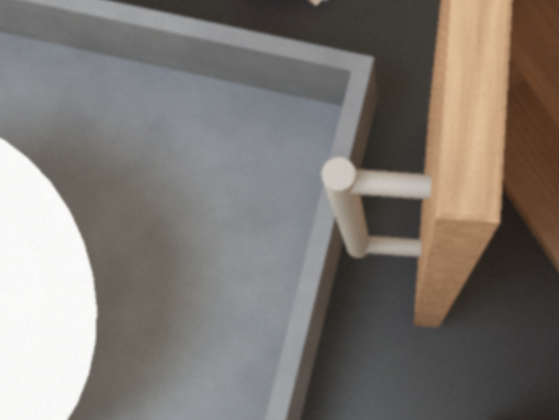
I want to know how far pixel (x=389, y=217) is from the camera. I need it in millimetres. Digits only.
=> 570
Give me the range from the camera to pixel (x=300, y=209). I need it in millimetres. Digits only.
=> 574
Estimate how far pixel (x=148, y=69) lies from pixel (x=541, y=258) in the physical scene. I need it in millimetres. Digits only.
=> 259
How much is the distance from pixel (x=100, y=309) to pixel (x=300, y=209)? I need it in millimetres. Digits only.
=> 127
